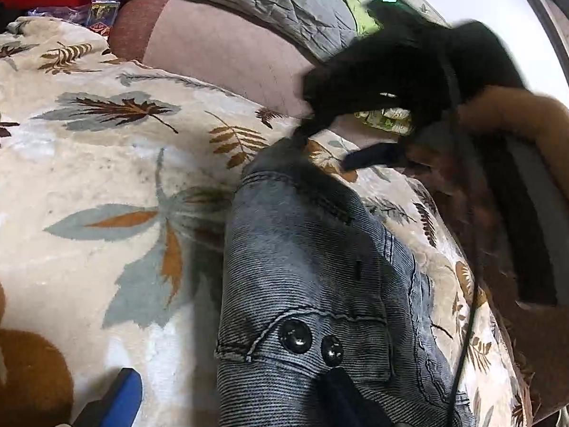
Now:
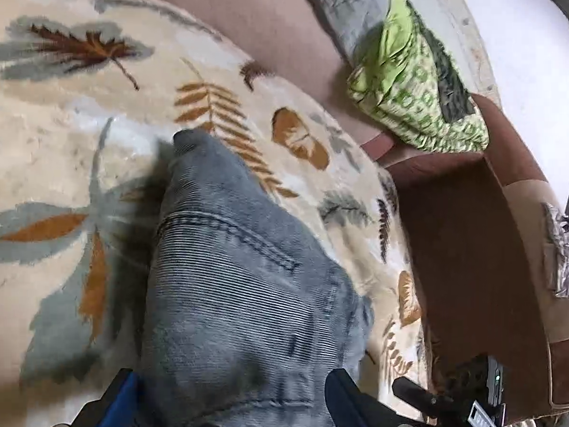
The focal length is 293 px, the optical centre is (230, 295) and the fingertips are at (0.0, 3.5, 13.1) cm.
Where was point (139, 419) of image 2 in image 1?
[222, 335]
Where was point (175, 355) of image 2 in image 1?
[255, 266]
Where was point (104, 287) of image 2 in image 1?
[180, 259]
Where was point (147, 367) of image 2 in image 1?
[230, 282]
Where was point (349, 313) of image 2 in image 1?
[409, 271]
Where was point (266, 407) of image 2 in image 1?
[341, 320]
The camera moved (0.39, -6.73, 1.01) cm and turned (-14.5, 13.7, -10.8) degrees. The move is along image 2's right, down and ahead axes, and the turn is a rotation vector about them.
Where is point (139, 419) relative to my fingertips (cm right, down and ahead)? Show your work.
Same point in image 1: (222, 335)
Lens distortion: large, but it has little effect on this depth
With the camera's turn undone = (222, 335) rotated by (14.5, -13.7, 10.8) degrees = (150, 251)
Shift in y = 251 − 419 = -168 px
Pixels from centre = 251 − 295 = -44 px
Depth = (focal length × move down − pixels from centre × move ahead) / shift = (293 × (-6.73) − (-44) × 1.01) / (-168) = (-1971.89 − (-44.44)) / (-168) = -1927.45 / (-168) = 11.5 cm
Right of the camera ≈ -4.0 cm
Down from the camera ≈ 5.4 cm
From the fingertips = (right, down, depth) − fingertips = (-4.0, 5.4, 11.5) − (0.0, 3.5, 13.1) = (-4.0, 1.9, -1.6) cm
Would closing now pinch that exact spot? maybe
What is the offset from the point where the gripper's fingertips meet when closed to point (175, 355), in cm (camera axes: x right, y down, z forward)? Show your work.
Same point in image 1: (255, 266)
Lens distortion: small
With the camera's turn undone = (255, 266) rotated by (14.5, -13.7, 10.8) degrees = (197, 186)
Shift in y = 186 − 355 = -169 px
Pixels from centre = 186 − 295 = -109 px
Depth = (focal length × move down − pixels from centre × move ahead) / shift = (293 × (-6.73) − (-109) × 1.01) / (-169) = (-1971.89 − (-110.09)) / (-169) = -1861.8 / (-169) = 11.0 cm
Right of the camera = (x − centre x) × depth / focal length = (175 − 230) × 11.0 / 293 = -2.1 cm
Down from the camera = (y − centre y) × depth / focal length = (355 − 295) × 11.0 / 293 = 2.3 cm
From the fingertips = (right, down, depth) − fingertips = (-2.1, 2.3, 11.0) − (0.0, 3.5, 13.1) = (-2.1, -1.2, -2.1) cm
Would closing now pinch that exact spot? maybe
